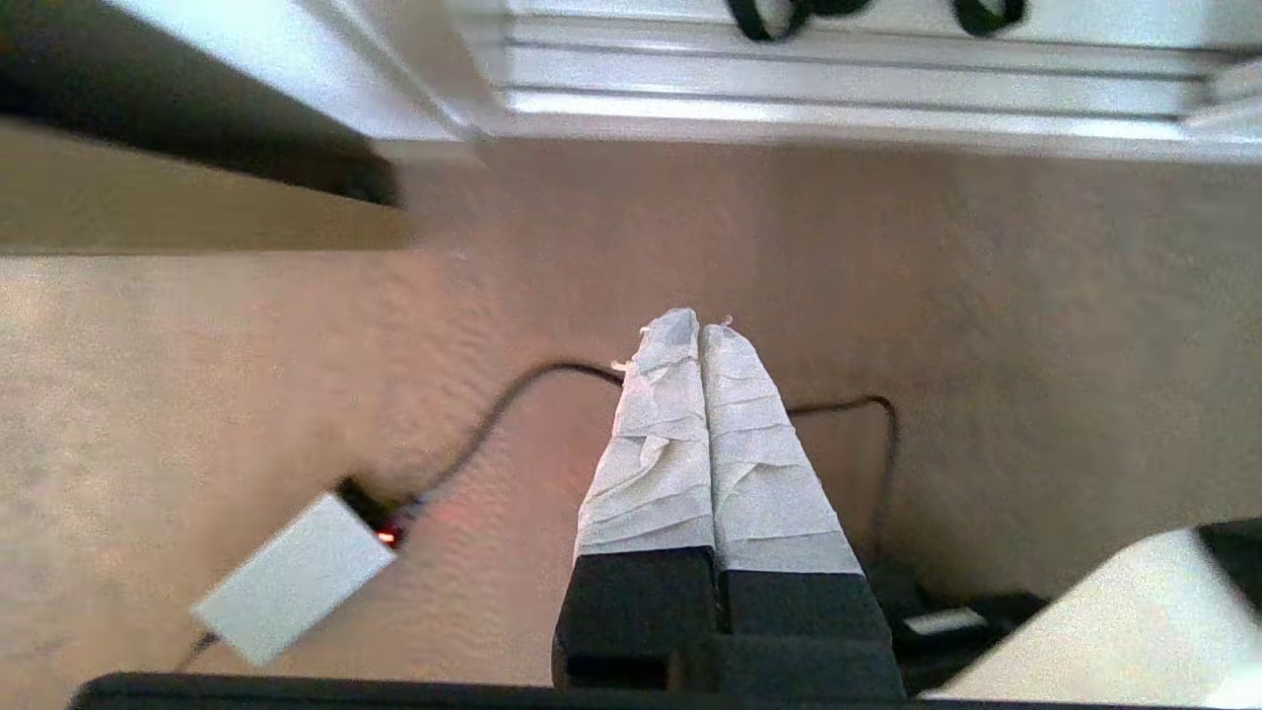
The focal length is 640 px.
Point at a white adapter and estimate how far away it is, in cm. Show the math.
Location: (295, 578)
Edges: (282, 529), (342, 602)
Span in pixels = √((342 - 282)² + (602 - 529)²) = 94 px
Actual span ≈ 10.5 cm
Distance = focal length · actual span / span in pixels = 640 · 10.5 / 94 = 71.5 cm
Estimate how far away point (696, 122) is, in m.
0.68
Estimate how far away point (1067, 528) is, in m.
0.86
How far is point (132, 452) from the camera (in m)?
0.73
